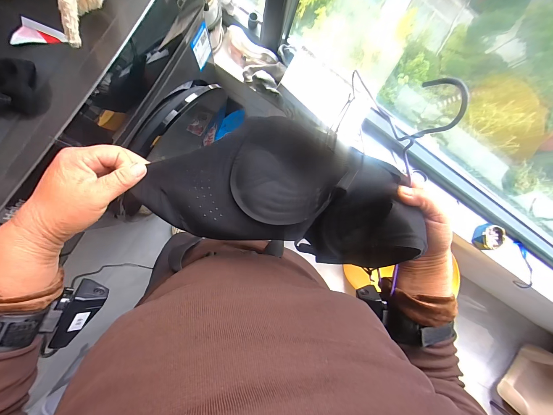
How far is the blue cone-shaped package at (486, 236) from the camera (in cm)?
96.3
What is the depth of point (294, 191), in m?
0.23
